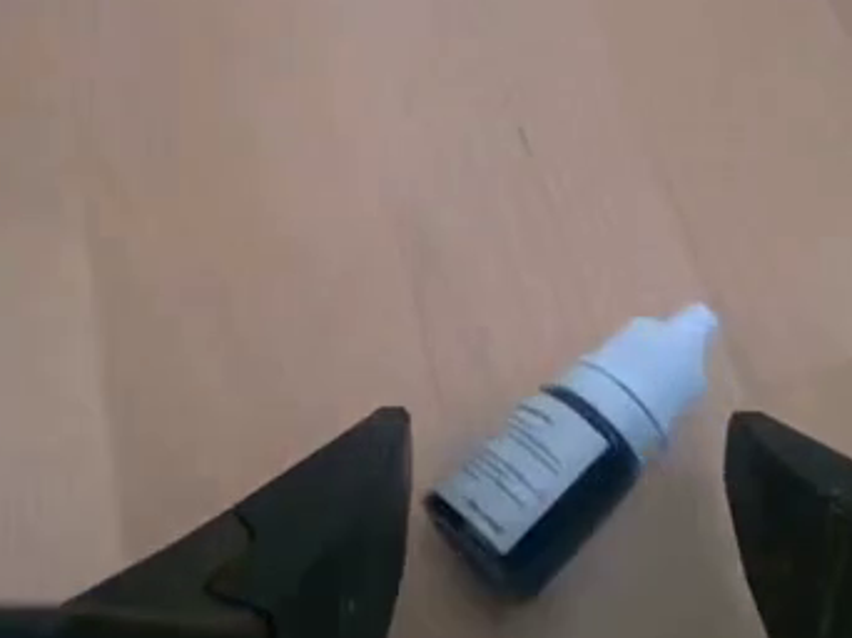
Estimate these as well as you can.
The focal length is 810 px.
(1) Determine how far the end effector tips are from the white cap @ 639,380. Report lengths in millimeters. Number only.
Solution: 14
